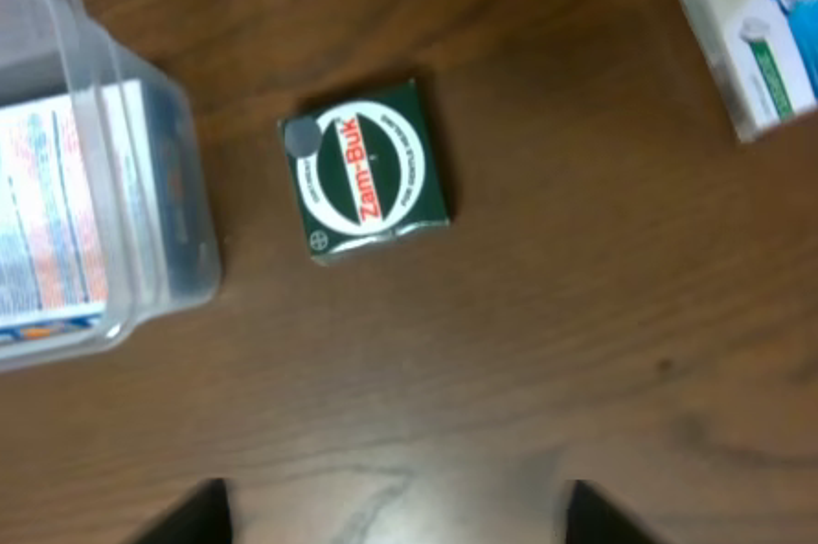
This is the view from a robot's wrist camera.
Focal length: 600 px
* **depth of the dark green box:** 25 centimeters.
* **the dark green box span across:** 6 centimeters.
* **the round label span across:** 5 centimeters.
* **depth at the round label:** 25 centimeters.
